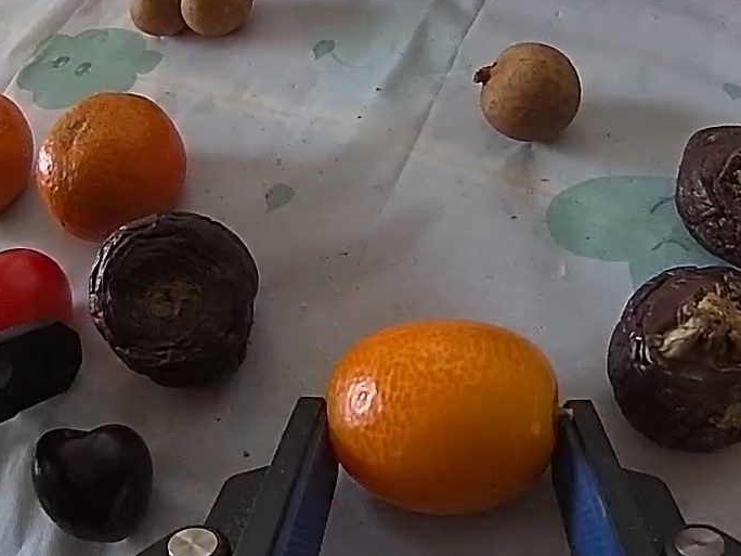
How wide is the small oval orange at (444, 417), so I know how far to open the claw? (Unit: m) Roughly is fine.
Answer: Approx. 0.04 m
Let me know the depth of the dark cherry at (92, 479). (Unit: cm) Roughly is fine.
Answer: Approx. 11 cm
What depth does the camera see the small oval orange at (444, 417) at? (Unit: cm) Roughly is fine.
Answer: Approx. 10 cm
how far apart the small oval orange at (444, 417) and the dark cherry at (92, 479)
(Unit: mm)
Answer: Approx. 72 mm
